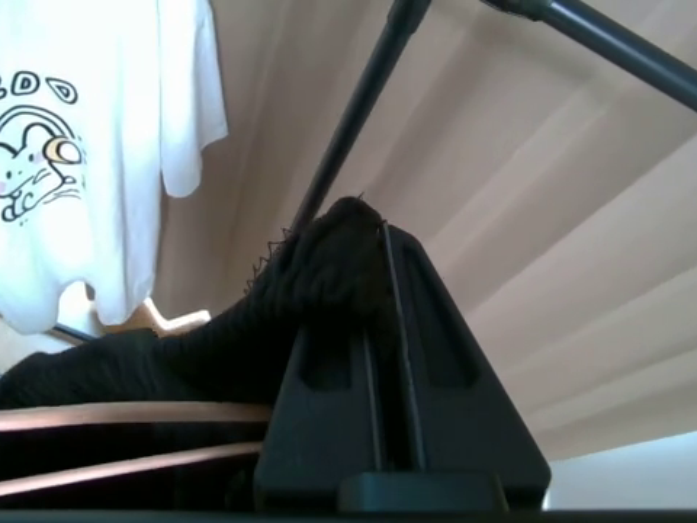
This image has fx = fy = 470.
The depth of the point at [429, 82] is 0.612 m.
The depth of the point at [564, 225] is 0.699 m.
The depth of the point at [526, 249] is 0.759 m.
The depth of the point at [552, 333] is 0.920 m.
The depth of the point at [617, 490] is 1.169 m.
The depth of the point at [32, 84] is 0.504 m.
